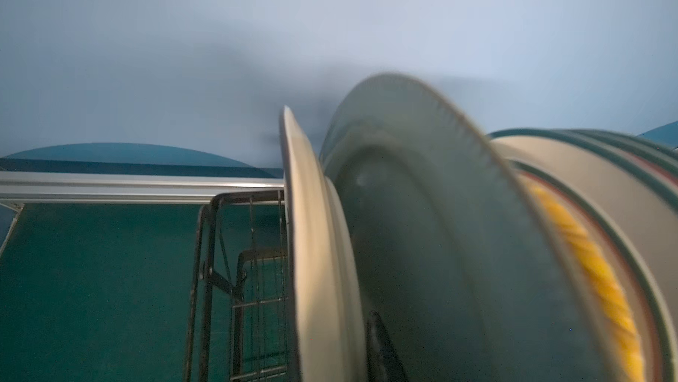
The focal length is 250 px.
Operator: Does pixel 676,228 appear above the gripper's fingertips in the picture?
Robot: Yes.
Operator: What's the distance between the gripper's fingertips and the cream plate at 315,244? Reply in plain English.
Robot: Looks like 0.039 m.
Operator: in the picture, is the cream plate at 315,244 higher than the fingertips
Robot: Yes.
